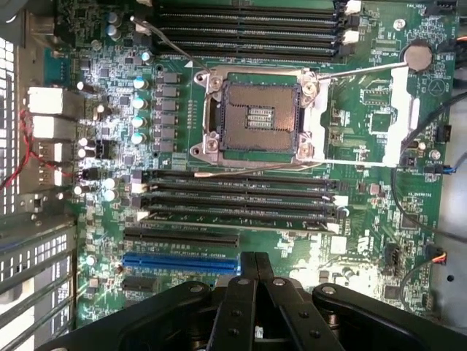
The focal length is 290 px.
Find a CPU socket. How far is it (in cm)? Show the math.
Pixel: (255, 118)
Edges: (220, 115), (297, 119)
Size in the image = sqrt((297 - 220)^2 + (119 - 115)^2) = 77 px
Real size: about 5.8 cm
Distance from the camera = focal length * real size / size in the image = 290 * 5.8 / 77 = 21.8 cm
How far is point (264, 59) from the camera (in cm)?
21.5
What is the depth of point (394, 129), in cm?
16.9
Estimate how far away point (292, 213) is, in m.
0.218
